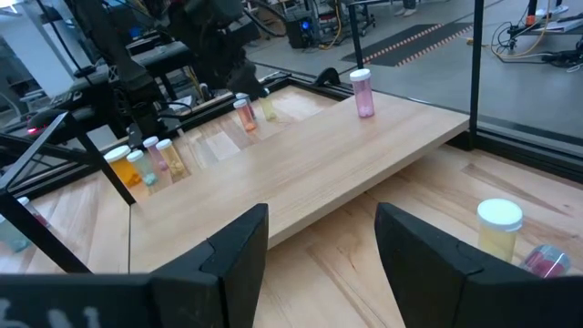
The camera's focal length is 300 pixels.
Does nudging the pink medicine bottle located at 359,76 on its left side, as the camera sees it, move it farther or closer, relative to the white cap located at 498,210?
closer
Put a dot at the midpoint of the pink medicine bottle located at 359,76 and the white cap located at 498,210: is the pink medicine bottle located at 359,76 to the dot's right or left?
left
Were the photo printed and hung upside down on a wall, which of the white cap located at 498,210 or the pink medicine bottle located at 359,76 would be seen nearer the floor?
the pink medicine bottle
